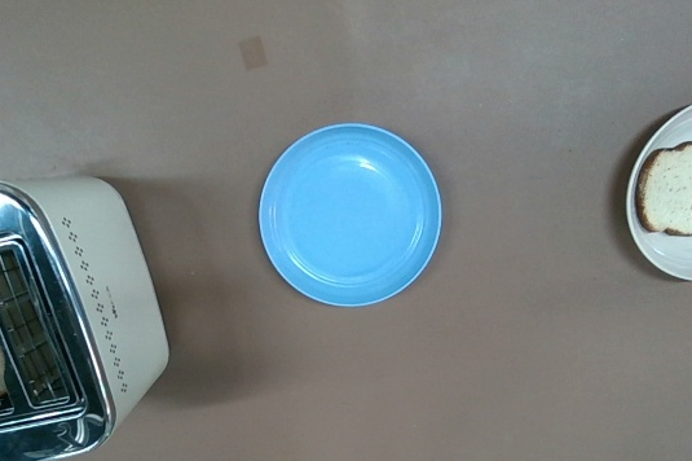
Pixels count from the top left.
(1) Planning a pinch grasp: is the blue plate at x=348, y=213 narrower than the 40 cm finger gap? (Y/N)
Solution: Y.
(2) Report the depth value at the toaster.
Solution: 47.4 cm.
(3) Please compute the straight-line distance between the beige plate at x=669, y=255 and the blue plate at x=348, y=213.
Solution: 36.8 cm.
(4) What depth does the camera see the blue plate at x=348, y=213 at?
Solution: 55.8 cm.
